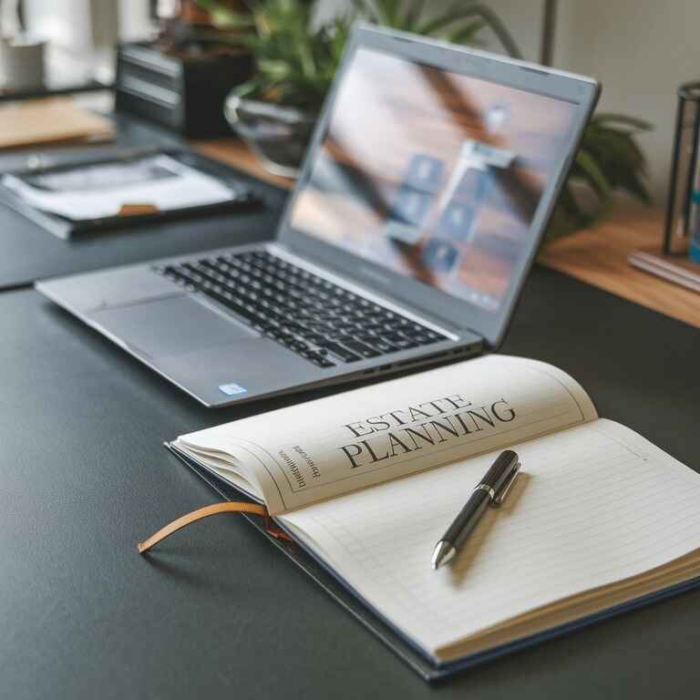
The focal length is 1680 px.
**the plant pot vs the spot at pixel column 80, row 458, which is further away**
the plant pot

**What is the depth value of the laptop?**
1186 millimeters

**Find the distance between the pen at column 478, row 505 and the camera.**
856 millimeters

